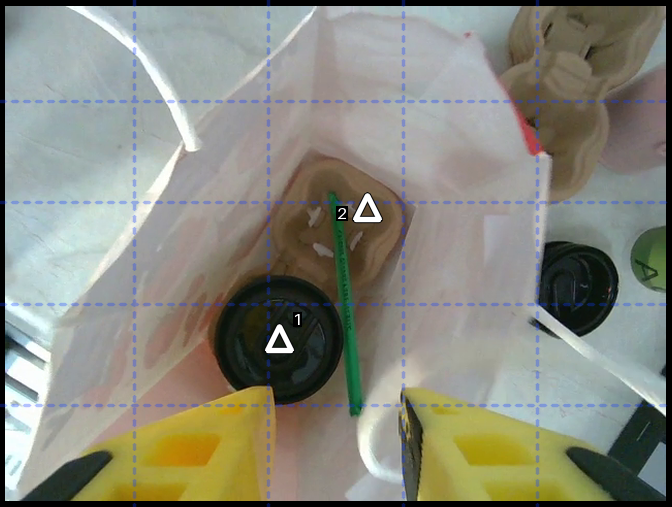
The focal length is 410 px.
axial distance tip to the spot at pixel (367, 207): 30 cm
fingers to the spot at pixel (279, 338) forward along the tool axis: 15 cm
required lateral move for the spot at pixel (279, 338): left
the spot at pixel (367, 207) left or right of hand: right
